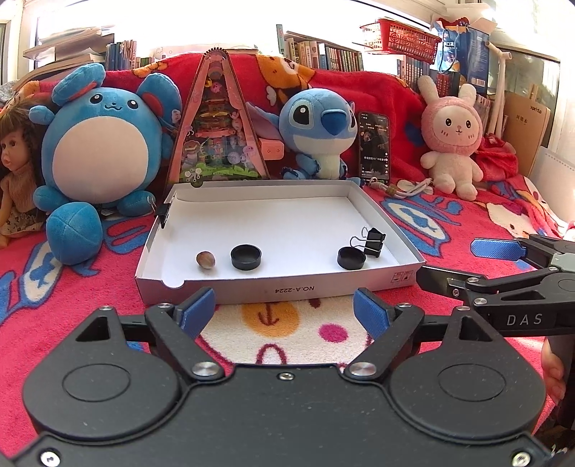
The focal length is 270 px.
I need to know which of the shallow white box and the round blue plush is farther from the camera.

The round blue plush.

For a 6 centimeters opening, is the black cap narrow enough? Return a boolean.

True

What's the range from the camera to the phone? In cm, please. No need to be exact.

54 centimeters.

How far is the triangular toy house from me, looking through this camera? In cm, please. No need to be exact.

39 centimeters.

closer to camera: the black binder clip or the brown nut?

The brown nut.

